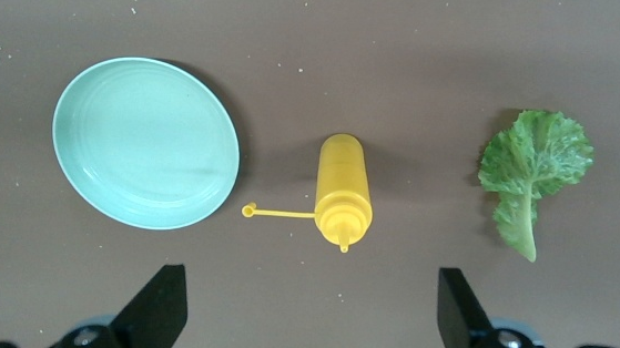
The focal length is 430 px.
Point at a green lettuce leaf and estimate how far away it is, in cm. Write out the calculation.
Pixel: (542, 155)
Opposite edges: (497, 226), (563, 115)
Apparent size = sqrt((563 - 497)**2 + (226 - 115)**2) = 129 px
Real size ~ 14.3 cm
Depth = focal length * real size / apparent size = 430 * 14.3 / 129 = 47.7 cm
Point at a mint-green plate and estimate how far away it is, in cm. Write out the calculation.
Pixel: (145, 142)
Opposite edges: (78, 75), (213, 211)
Apparent size = sqrt((213 - 78)**2 + (211 - 75)**2) = 192 px
Real size ~ 19.8 cm
Depth = focal length * real size / apparent size = 430 * 19.8 / 192 = 44.3 cm
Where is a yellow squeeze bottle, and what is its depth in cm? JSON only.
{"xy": [343, 214], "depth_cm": 33.7}
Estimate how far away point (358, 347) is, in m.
0.574
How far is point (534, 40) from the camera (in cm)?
43.8
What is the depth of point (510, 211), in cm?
47.7
